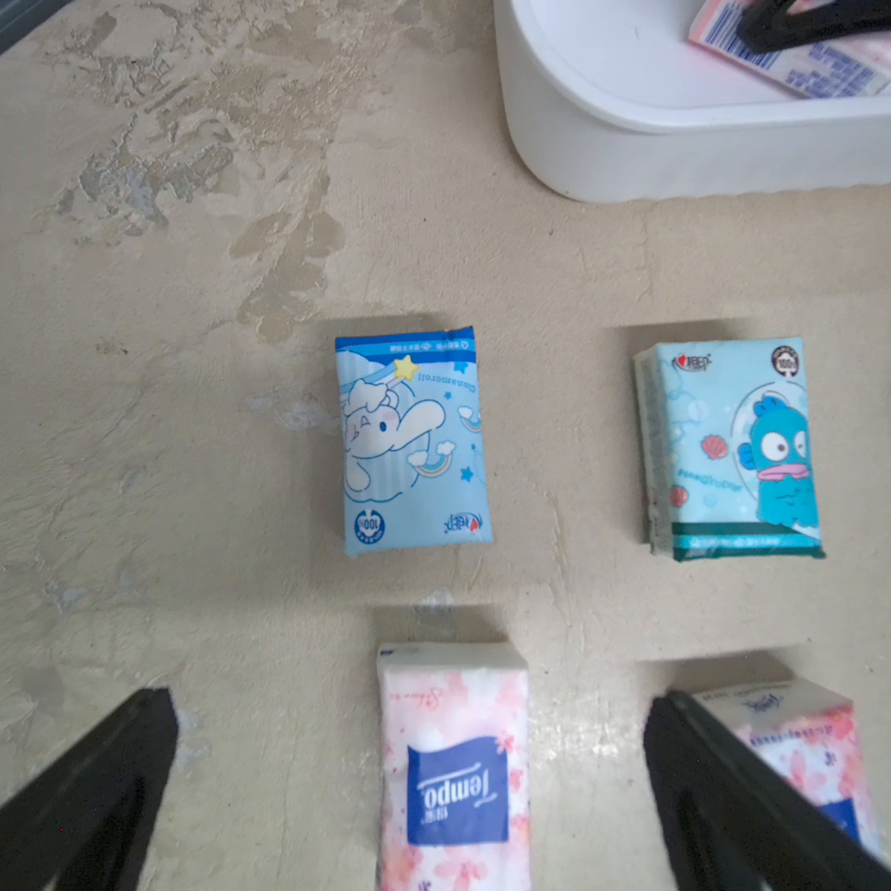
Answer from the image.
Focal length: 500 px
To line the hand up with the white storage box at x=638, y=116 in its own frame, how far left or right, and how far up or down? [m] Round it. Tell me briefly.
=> Move 0.07 metres to the right and 0.10 metres up.
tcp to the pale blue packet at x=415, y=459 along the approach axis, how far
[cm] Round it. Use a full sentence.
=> The forward distance from the fingertips along the approach axis to the pale blue packet at x=415, y=459 is 8 centimetres.
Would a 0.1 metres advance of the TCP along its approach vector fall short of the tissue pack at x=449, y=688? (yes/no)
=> no
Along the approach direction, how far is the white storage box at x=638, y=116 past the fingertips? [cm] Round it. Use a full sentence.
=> In the pointing direction, the distance still to close between the jaws and the white storage box at x=638, y=116 is 11 centimetres.
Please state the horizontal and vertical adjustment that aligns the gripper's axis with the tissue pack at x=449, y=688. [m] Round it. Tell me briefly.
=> Shift 0.01 metres to the right and 0.05 metres down.
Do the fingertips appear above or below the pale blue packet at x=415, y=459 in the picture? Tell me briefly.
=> In the picture, the fingertips are below the pale blue packet at x=415, y=459.
